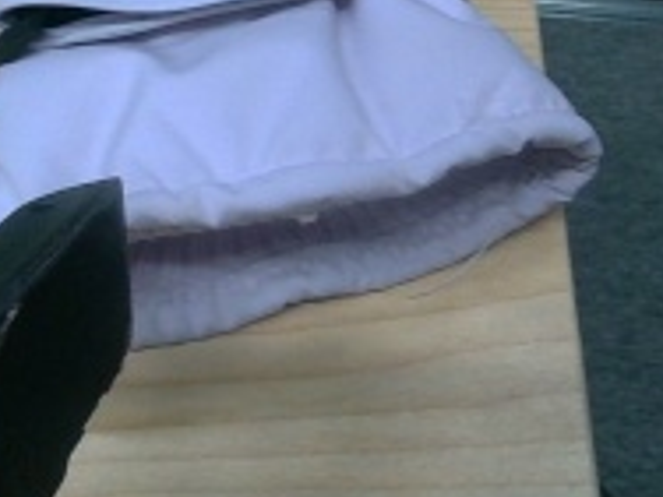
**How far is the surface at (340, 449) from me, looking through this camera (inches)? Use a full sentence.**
The camera is separated from the surface at (340, 449) by 5.0 inches.

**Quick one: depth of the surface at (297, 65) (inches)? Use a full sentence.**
From where the picture was taken, the surface at (297, 65) is about 5.5 inches away.

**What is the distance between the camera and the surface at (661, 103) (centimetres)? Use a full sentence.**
In camera coordinates, the surface at (661, 103) has a depth of 103.2 centimetres.

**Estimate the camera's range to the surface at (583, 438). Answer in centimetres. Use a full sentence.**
The depth of the surface at (583, 438) is 12.8 centimetres.

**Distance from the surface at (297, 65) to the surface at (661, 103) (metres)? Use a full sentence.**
The actual distance between the surface at (661, 103) and the surface at (297, 65) is close to 1.018 metres.

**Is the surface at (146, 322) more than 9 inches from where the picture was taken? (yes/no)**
No

